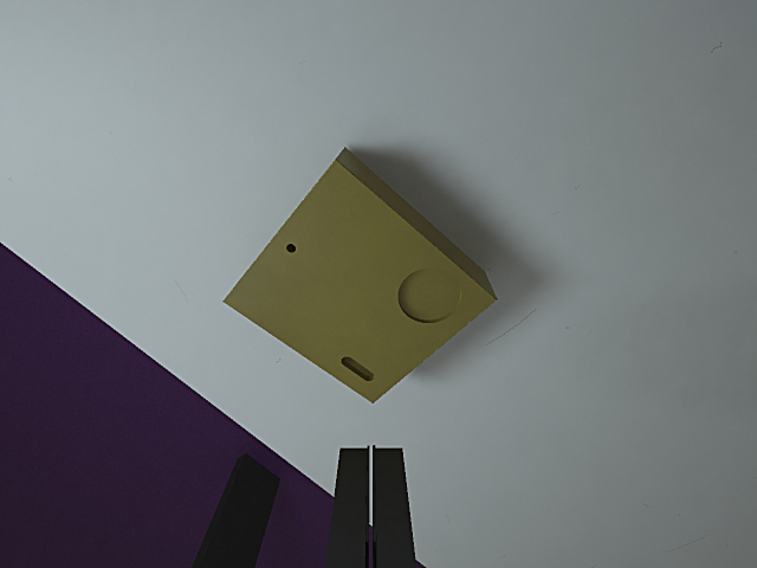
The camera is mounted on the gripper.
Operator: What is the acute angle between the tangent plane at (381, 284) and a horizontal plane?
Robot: ~0 degrees
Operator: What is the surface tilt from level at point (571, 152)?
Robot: ~0 degrees
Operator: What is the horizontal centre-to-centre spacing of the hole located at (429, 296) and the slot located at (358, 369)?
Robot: ~6.1 centimetres
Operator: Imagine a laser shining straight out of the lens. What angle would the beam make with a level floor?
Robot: ~62 degrees
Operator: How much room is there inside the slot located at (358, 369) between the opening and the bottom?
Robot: ~0.4 centimetres
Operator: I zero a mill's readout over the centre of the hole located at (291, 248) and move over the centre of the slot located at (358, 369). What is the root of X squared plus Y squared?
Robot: ~8.0 centimetres
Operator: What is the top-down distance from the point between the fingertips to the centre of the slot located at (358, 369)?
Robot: ~2.7 centimetres
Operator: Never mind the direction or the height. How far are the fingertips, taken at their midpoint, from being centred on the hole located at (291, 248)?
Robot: ~6.6 centimetres
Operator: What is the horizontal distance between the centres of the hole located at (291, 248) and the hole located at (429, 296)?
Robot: ~7.3 centimetres
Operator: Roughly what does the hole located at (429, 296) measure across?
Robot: ~3.2 centimetres
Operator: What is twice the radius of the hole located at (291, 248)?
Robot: ~0.5 centimetres
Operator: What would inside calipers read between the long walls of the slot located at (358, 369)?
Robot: ~0.7 centimetres
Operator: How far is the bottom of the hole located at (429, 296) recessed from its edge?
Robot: ~0.3 centimetres
